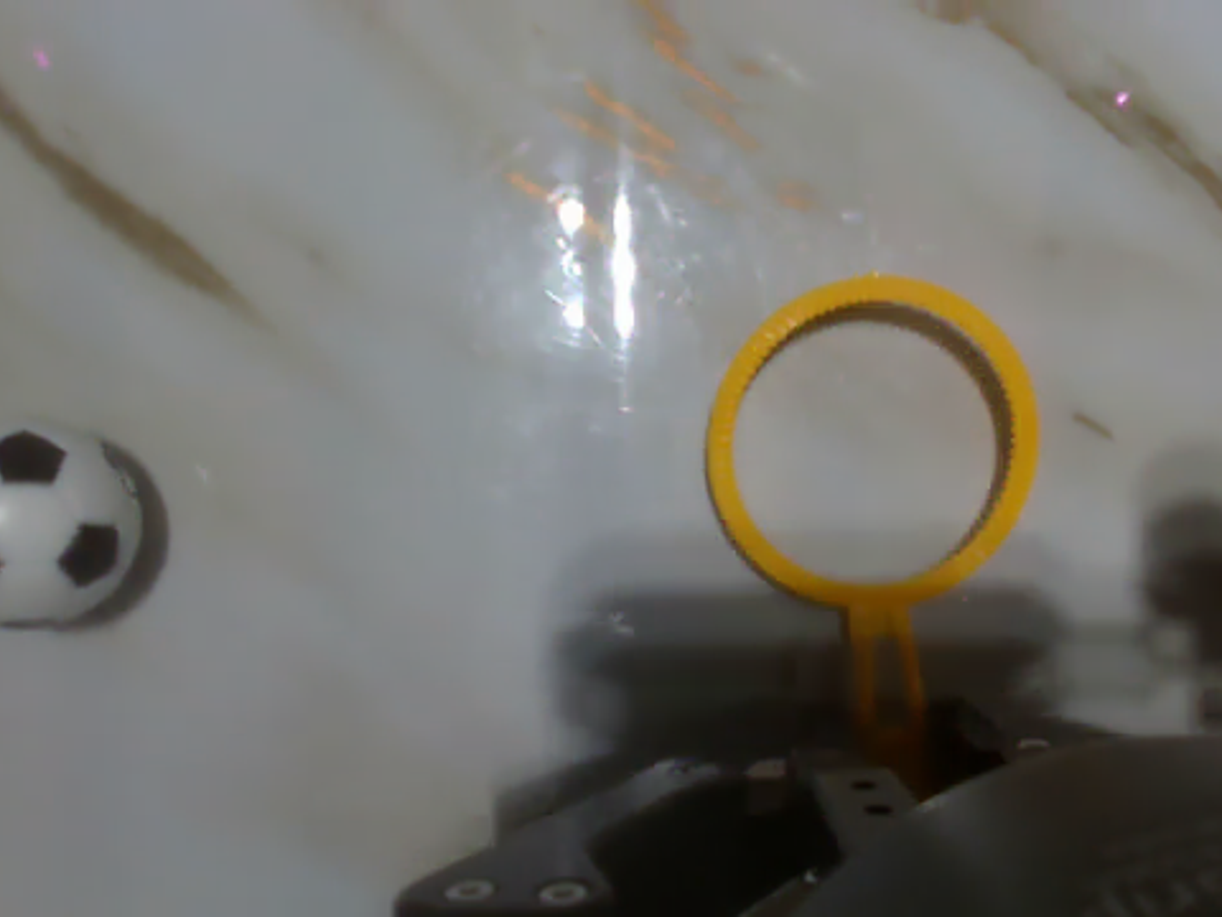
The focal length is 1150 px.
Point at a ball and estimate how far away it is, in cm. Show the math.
Location: (16, 492)
Opposite edges: (21, 424), (21, 625)
Size in pixels = 625 - 424 = 201 px
Real size ~ 4.0 cm
Depth = focal length * real size / size in pixels = 1150 * 4.0 / 201 = 22.9 cm
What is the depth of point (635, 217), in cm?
25.9
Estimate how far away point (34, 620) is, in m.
0.233
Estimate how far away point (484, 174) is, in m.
0.258
